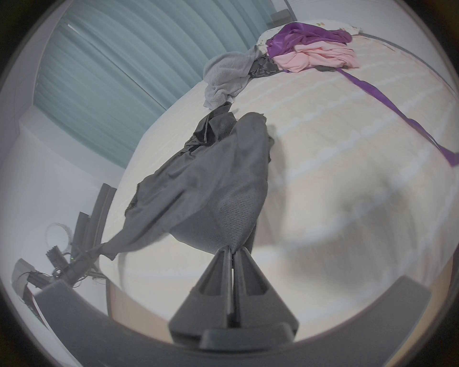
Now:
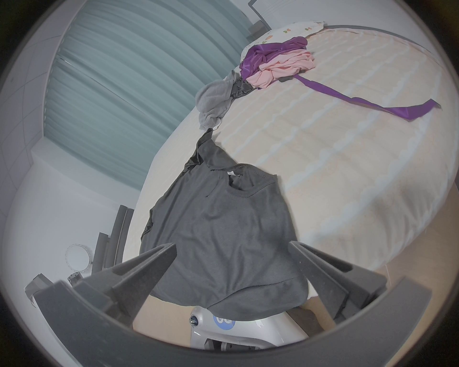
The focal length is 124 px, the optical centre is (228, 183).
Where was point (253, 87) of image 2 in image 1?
[280, 69]
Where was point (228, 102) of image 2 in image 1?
[244, 80]
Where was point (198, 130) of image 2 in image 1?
[201, 107]
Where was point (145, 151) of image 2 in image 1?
[135, 127]
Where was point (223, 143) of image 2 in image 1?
hidden
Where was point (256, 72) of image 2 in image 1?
[289, 53]
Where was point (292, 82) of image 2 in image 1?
[335, 75]
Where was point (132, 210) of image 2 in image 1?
[114, 189]
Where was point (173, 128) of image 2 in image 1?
[169, 105]
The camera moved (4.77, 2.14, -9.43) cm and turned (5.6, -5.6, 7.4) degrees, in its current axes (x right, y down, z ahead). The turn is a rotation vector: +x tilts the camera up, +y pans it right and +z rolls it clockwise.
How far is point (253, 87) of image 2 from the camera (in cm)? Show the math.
Match in image 1: (280, 69)
Lens distortion: too large to triangulate
Depth by eye ≈ 39.7 cm
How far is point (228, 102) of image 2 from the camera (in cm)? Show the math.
Match in image 1: (244, 80)
Lens distortion: too large to triangulate
Depth by eye ≈ 45.4 cm
